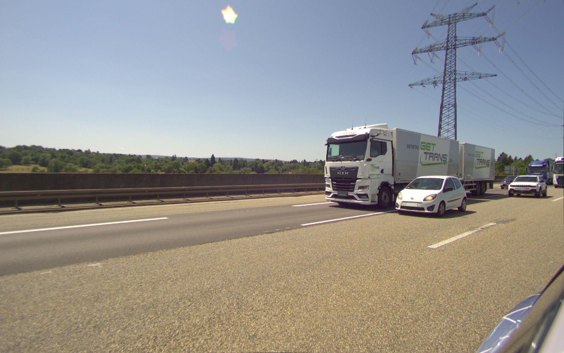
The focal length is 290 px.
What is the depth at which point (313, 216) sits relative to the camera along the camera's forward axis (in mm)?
10276

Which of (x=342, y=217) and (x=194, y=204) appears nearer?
(x=342, y=217)

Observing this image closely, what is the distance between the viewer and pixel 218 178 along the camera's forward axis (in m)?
17.8

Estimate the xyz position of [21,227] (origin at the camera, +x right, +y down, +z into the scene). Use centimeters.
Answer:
(-711, 145, 808)

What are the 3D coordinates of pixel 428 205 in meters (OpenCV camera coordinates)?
(5.38, 1.11, 10.45)

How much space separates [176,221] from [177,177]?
727 centimetres

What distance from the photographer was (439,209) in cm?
1042

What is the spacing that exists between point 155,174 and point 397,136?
40.4 ft

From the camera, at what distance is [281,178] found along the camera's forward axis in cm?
2110

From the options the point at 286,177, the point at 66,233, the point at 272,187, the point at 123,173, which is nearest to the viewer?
the point at 66,233

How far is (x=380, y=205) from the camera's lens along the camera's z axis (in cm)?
1298

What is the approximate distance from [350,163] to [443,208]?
397 cm

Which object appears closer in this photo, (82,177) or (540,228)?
(540,228)

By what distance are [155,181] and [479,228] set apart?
1415 centimetres

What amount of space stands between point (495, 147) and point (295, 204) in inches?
777

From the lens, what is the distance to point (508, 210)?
12285mm

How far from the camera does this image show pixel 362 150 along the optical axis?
14.9m

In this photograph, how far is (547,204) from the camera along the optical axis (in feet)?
47.7

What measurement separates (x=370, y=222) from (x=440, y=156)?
1023 centimetres

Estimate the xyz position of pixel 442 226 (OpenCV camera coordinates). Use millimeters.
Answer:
(4788, 1483, 8489)

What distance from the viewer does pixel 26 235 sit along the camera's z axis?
699 cm

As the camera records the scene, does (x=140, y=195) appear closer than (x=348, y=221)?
No

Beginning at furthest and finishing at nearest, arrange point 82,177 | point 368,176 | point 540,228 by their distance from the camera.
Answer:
point 82,177 → point 368,176 → point 540,228
